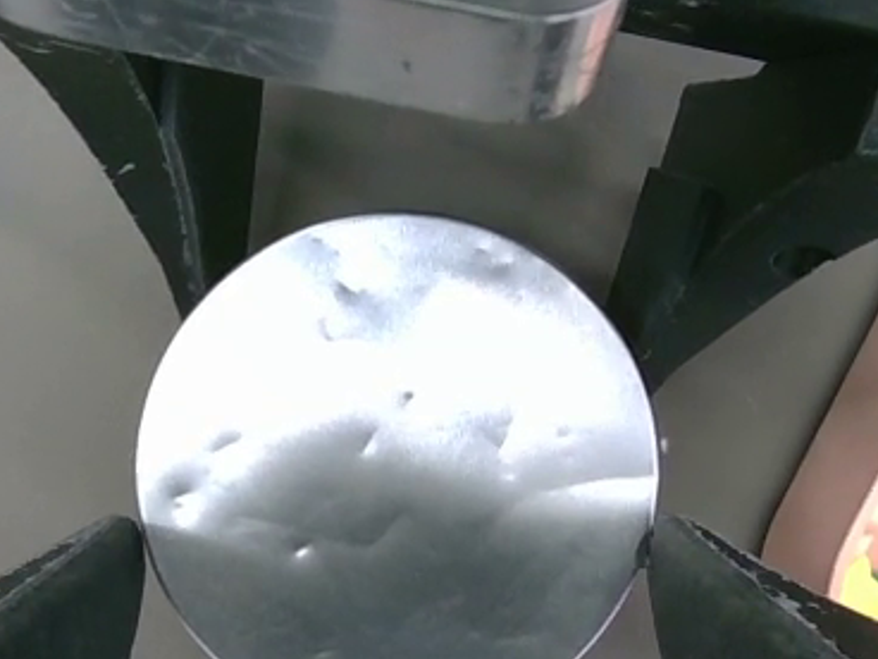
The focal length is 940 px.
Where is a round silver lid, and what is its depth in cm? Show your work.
Location: (397, 464)
Edges: (214, 291), (578, 656)
Span in pixels = sqrt((578 - 214)^2 + (656 - 291)^2) = 515 px
Physical span ≈ 8.0 cm
Depth = focal length * physical span / span in pixels = 940 * 8.0 / 515 = 14.6 cm
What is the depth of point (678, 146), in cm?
17.6
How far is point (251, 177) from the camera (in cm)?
19.7
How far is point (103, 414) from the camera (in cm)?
21.1
